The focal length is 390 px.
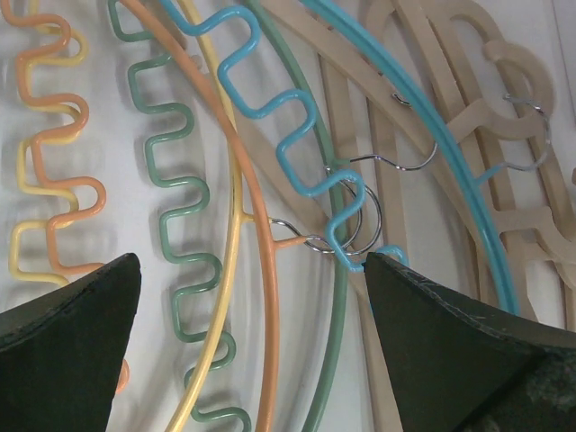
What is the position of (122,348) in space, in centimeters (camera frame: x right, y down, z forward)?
(-5.6, 4.5, 12.5)

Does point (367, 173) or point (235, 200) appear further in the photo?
point (367, 173)

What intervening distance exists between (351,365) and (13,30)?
30.4 cm

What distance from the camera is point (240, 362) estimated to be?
24.3 centimetres

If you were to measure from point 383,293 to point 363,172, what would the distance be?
170 millimetres

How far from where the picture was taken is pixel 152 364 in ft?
0.734

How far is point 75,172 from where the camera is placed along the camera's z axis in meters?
0.221

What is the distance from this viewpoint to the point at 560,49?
0.384 metres

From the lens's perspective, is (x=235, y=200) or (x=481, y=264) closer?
(x=235, y=200)

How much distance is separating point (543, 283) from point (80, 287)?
1.187ft

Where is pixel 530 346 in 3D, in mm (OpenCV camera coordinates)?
(39, 21, 65)

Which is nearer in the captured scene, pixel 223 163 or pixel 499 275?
pixel 223 163

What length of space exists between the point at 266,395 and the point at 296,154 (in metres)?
0.158

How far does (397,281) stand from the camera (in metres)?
0.120

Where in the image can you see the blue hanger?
(449,156)

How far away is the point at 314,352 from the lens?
0.856ft

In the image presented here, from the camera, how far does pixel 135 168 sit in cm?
23.4

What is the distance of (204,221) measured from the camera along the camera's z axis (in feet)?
0.805
